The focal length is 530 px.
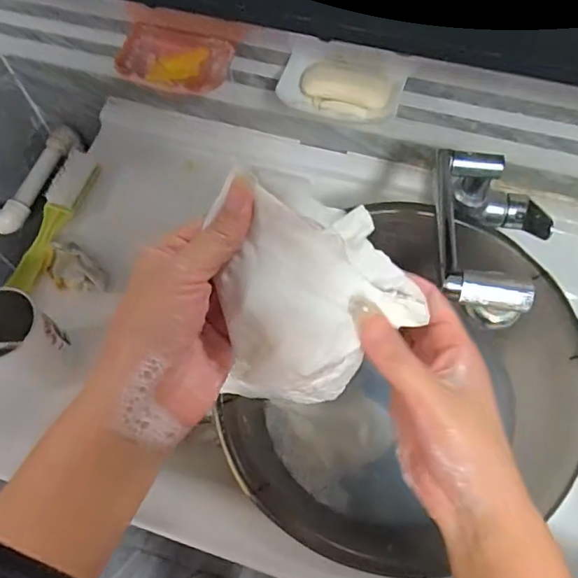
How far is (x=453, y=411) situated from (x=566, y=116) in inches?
17.03

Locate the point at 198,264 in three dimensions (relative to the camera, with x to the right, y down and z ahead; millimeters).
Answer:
(-43, -11, 248)

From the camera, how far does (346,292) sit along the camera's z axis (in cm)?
27.4

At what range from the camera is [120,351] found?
242 mm

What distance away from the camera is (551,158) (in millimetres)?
605

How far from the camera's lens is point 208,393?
0.858 ft

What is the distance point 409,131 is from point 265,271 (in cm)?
45.5

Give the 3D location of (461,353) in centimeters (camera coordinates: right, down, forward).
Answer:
(9.3, 3.5, 28.4)

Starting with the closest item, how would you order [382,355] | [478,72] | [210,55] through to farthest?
[382,355], [478,72], [210,55]

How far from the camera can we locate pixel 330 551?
53.5 centimetres

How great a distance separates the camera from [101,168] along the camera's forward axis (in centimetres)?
75.5

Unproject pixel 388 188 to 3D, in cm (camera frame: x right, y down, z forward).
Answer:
(13.0, -13.1, 68.9)

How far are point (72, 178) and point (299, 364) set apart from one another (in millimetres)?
562

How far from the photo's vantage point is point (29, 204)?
0.804 m

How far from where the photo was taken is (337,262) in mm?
273

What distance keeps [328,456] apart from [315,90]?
412 millimetres

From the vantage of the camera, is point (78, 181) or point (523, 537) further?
point (78, 181)

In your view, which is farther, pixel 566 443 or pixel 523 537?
pixel 566 443

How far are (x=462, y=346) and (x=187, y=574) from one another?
1249 millimetres

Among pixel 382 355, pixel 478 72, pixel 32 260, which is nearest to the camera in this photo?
pixel 382 355

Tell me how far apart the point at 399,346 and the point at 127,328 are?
133 mm

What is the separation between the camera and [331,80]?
56.6cm

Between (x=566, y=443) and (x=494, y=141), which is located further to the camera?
(x=494, y=141)
